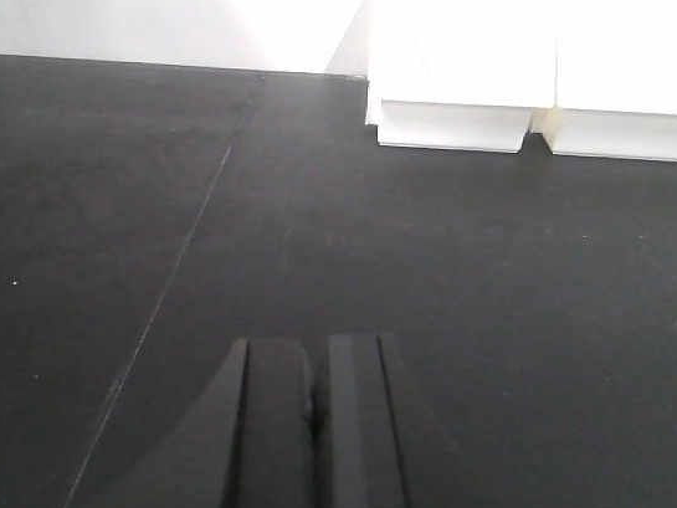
Looking through the camera, the point at [491, 297] is about 385mm away.
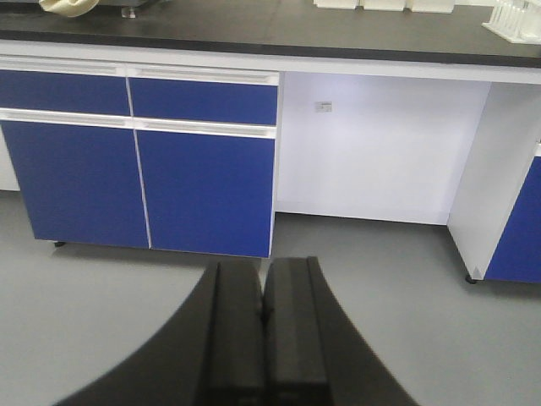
Looking through the camera, the point at [136, 385] is about 65mm away.
